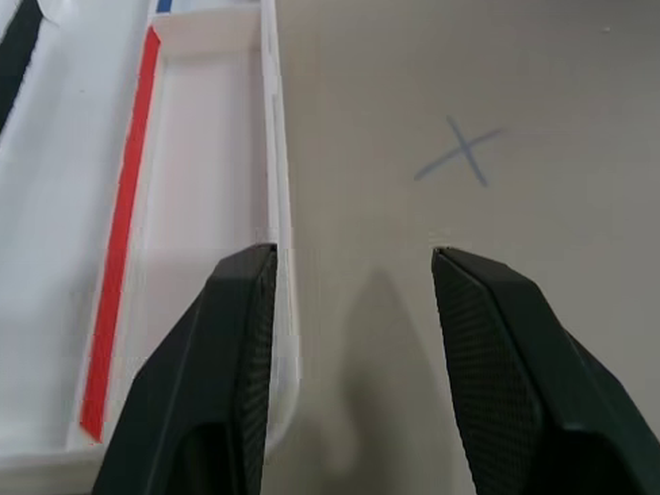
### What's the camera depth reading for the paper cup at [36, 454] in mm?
No paper cup in view, so I can't say.

### Estimate the distance between the camera and the spot at pixel [257, 29]. [mm]
about 175 mm

### Depth of the small blue cross at [464, 153] from the viewer in mm?
about 151 mm

